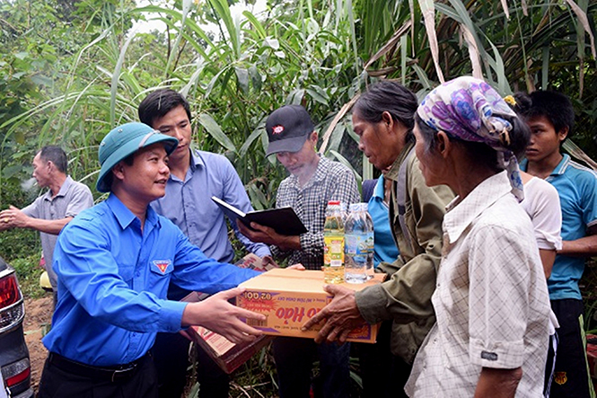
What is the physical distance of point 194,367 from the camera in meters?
3.49

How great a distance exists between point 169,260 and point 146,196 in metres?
0.31

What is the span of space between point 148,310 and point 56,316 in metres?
0.46

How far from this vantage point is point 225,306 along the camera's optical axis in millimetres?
1895

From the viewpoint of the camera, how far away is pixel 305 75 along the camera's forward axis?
355 cm

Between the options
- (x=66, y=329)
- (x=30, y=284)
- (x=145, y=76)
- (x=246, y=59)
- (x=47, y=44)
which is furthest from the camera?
(x=30, y=284)

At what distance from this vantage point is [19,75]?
539cm

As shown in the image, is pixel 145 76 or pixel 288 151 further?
pixel 145 76

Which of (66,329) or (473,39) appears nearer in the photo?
(66,329)

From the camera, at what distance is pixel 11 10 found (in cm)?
765

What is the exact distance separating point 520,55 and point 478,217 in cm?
239

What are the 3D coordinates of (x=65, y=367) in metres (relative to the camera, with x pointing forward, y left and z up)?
(1.95, 0.87, -0.63)

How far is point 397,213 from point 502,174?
2.30ft

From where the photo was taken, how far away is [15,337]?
95.3 inches

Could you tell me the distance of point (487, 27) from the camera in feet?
11.2

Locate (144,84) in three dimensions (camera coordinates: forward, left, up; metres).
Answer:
(4.62, 1.37, 1.01)

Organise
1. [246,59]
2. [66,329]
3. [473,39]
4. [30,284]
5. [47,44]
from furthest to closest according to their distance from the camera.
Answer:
1. [30,284]
2. [47,44]
3. [246,59]
4. [473,39]
5. [66,329]

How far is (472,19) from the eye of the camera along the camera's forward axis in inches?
131

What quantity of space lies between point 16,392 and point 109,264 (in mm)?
982

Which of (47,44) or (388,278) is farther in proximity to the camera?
(47,44)

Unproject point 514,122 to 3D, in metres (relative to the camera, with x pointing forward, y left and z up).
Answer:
(1.32, -0.55, 0.19)

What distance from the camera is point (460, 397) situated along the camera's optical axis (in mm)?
1378

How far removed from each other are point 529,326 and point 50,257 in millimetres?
5112
